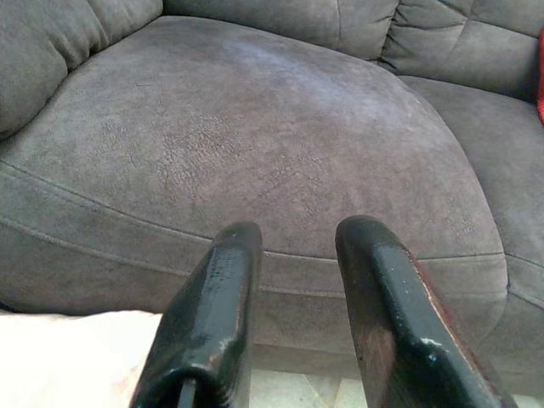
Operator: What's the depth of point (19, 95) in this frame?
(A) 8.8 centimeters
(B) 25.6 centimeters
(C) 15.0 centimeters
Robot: B
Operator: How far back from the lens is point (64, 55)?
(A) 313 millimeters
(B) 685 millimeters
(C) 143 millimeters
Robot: A
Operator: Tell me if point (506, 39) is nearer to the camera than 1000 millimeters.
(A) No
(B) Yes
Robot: B
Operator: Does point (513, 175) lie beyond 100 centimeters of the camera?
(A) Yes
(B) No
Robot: B
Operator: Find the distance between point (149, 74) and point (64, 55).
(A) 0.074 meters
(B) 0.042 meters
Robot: A
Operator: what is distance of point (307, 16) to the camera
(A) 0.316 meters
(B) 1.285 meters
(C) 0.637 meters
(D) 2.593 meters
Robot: C
